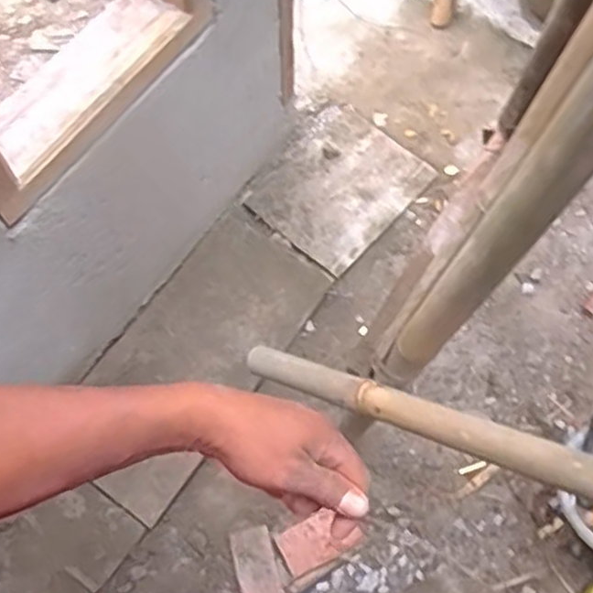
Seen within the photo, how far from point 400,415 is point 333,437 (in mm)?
526

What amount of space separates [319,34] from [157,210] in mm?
848

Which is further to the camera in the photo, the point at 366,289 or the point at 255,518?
the point at 366,289

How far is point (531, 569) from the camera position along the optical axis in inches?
54.67

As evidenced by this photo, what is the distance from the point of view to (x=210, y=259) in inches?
63.05

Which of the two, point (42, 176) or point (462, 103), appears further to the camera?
point (462, 103)

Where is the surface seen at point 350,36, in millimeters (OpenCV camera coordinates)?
(150, -720, 1920)

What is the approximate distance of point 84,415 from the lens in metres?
0.465

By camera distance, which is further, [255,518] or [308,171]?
[308,171]

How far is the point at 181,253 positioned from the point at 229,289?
134mm

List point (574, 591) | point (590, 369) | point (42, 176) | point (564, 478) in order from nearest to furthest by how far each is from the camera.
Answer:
point (564, 478)
point (42, 176)
point (574, 591)
point (590, 369)

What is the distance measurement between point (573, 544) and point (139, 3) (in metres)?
1.270

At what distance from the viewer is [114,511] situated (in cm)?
136.9

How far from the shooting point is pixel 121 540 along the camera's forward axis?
135.5cm

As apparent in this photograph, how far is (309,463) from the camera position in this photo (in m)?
0.498

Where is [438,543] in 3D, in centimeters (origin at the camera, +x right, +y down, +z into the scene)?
(27.6, 47.9, 142.0)

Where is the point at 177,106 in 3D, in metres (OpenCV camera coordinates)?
(-0.214, -0.343, 1.248)

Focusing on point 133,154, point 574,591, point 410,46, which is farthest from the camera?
point 410,46

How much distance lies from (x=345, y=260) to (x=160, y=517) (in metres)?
0.677

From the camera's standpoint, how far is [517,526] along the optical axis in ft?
4.677

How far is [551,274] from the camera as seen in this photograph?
163.0 cm

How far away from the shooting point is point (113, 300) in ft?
4.500

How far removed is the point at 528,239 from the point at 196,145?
0.840 metres
